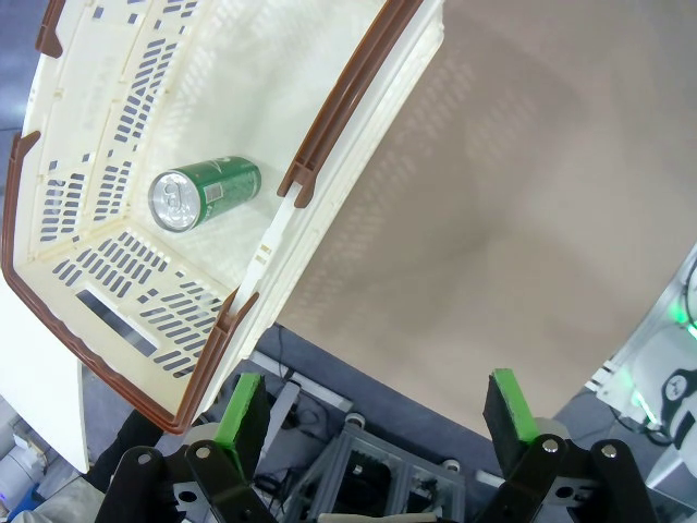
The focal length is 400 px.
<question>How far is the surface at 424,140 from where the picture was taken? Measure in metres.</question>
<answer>Looks like 0.359 metres.</answer>
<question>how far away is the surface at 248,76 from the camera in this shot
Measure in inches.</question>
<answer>It's 14.6 inches away.</answer>
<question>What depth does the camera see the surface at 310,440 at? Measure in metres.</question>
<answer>1.753 metres, roughly.</answer>
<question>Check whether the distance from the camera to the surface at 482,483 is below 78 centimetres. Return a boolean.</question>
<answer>False</answer>
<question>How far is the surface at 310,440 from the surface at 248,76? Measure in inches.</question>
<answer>My estimate is 67.6 inches.</answer>
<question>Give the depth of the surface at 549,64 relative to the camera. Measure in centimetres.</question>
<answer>Its depth is about 30.4 centimetres.</answer>
